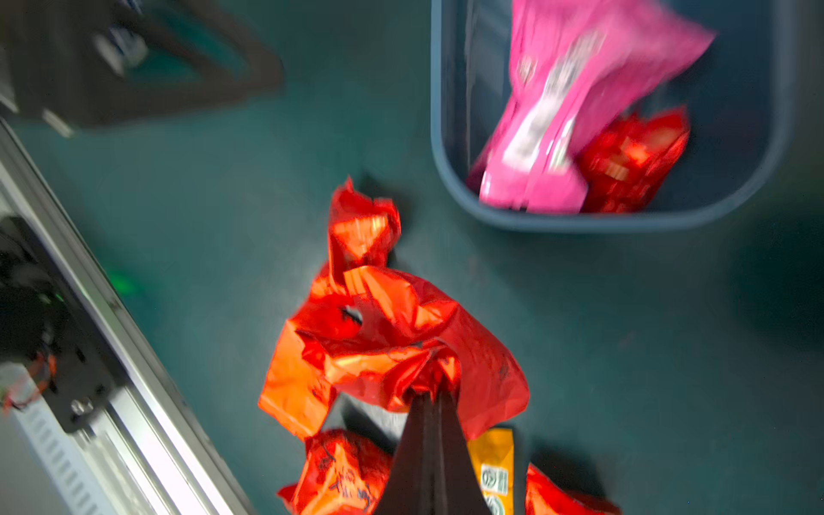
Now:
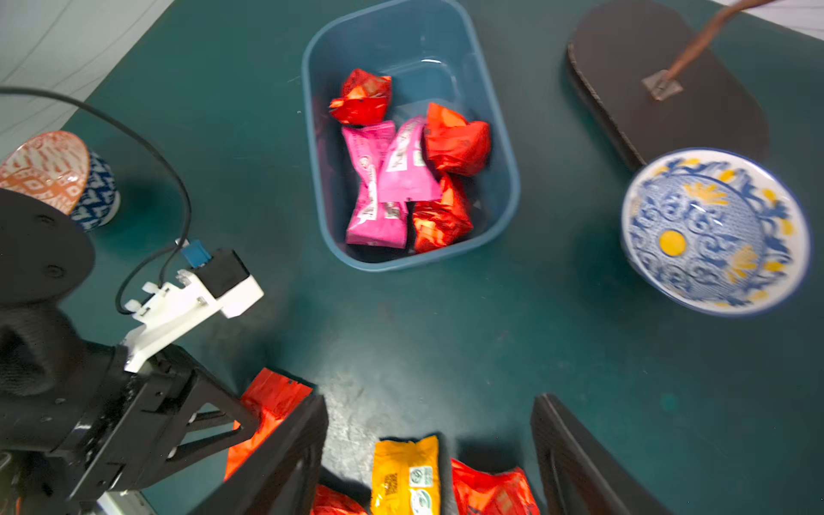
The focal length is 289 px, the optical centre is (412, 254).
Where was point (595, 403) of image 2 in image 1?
[727, 454]
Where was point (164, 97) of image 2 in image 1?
out of view
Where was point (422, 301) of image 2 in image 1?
[528, 267]
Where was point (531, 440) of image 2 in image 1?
[627, 469]
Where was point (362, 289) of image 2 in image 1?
[452, 232]
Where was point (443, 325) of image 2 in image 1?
[549, 304]
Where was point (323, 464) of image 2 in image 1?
[372, 417]
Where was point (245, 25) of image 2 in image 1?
out of view
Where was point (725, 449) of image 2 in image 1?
out of view
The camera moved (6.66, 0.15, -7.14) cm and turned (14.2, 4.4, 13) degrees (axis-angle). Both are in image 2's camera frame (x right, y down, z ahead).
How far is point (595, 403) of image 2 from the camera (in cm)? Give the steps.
Match in image 1: (727, 454)
Lens distortion: small, but non-square pixels can throw off triangulation
Estimated depth ~ 25.0 cm
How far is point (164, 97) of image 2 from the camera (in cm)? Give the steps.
Match in image 1: out of view, so can't triangulate
Estimated depth ~ 38.8 cm
